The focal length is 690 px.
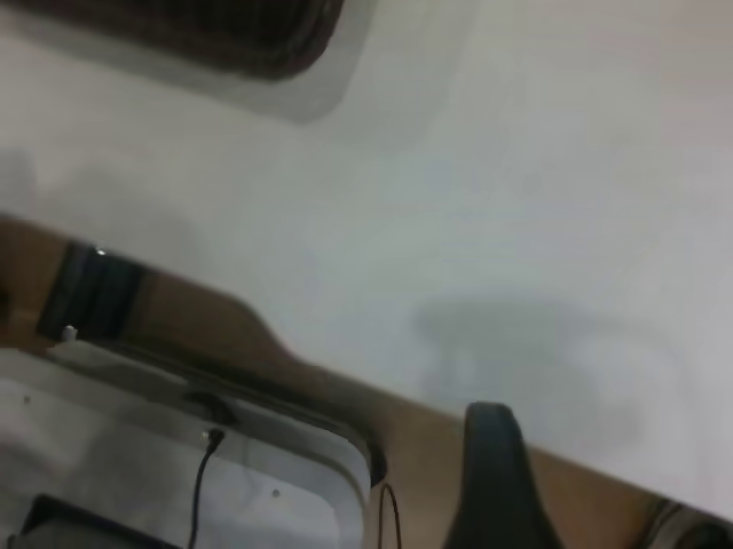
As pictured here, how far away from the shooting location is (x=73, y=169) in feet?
1.569

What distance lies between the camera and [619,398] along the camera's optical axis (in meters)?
0.446

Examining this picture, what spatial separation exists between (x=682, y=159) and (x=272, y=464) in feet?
1.737

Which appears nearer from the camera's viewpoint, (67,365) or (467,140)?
(467,140)

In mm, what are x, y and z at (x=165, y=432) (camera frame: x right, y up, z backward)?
(-217, -170, -781)

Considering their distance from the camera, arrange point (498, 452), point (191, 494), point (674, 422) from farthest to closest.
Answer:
point (191, 494) → point (674, 422) → point (498, 452)

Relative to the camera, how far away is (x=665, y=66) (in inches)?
17.77

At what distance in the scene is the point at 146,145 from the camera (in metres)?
0.475

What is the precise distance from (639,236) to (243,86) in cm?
27.8

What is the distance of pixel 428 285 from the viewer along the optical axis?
0.457 meters

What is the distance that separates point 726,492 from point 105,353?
0.824 meters

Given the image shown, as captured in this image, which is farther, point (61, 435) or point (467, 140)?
point (61, 435)

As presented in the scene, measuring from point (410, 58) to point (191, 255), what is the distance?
0.196m

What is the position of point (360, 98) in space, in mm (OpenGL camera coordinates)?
(0, 121, -465)

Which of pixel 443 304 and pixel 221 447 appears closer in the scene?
pixel 443 304

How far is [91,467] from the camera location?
782 millimetres

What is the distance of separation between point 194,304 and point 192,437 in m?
0.641

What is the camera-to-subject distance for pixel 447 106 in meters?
0.461

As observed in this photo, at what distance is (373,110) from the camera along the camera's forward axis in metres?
0.464

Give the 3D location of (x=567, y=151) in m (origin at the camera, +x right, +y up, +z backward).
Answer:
(0.134, 0.084, -0.454)

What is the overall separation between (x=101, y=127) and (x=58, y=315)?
993 millimetres

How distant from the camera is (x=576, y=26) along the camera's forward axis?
456 mm

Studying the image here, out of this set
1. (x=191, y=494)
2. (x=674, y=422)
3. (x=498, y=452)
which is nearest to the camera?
(x=498, y=452)
